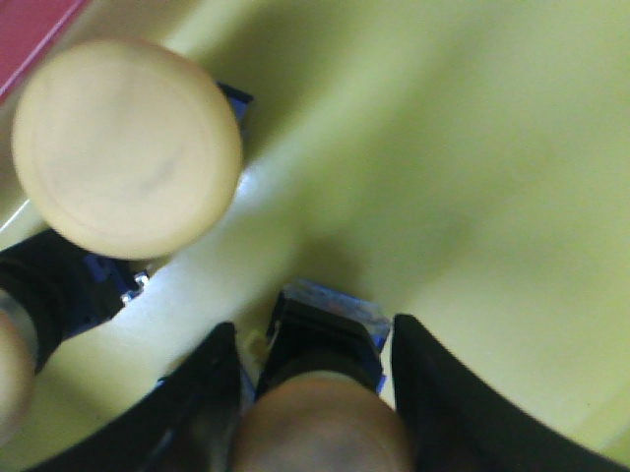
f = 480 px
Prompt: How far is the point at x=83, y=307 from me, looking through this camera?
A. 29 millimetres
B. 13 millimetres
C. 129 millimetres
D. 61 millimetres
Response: C

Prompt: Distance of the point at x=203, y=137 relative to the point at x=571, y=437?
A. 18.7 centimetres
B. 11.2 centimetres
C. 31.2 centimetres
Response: A

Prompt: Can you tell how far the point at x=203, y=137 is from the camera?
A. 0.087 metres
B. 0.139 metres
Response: A

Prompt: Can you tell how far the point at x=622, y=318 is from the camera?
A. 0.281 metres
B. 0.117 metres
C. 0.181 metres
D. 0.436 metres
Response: C

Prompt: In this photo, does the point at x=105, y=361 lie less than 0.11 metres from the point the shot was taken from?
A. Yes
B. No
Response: B

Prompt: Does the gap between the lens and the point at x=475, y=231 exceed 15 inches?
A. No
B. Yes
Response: A

